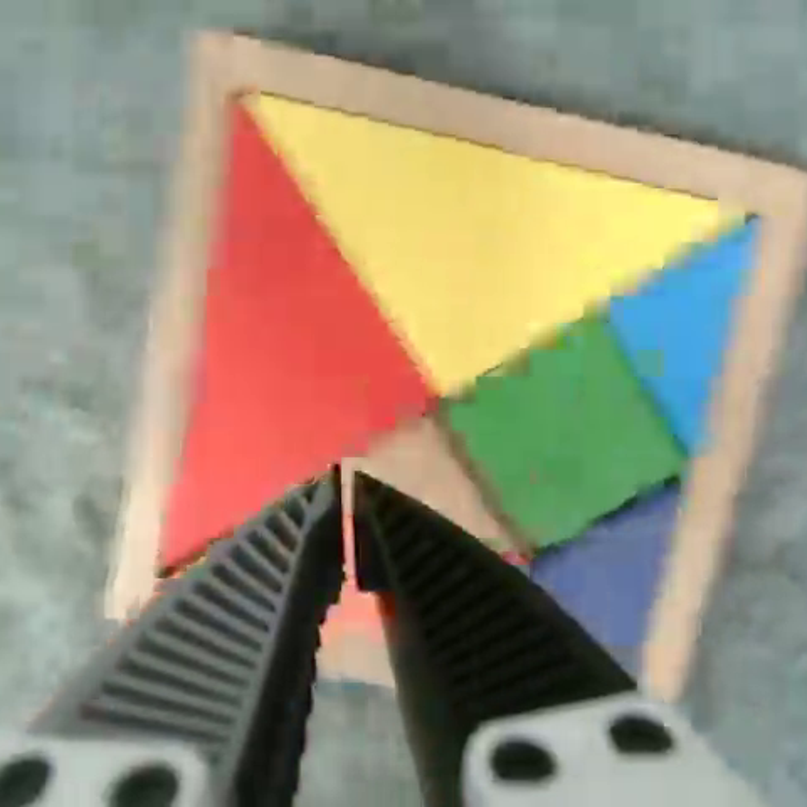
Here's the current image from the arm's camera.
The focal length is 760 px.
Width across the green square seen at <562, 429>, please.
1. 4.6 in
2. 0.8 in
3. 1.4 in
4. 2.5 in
3.
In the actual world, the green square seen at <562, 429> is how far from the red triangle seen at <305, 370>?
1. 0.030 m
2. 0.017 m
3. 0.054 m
3.
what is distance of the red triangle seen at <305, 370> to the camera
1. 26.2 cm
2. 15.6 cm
2.
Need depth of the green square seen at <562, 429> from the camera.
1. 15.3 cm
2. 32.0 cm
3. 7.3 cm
1.
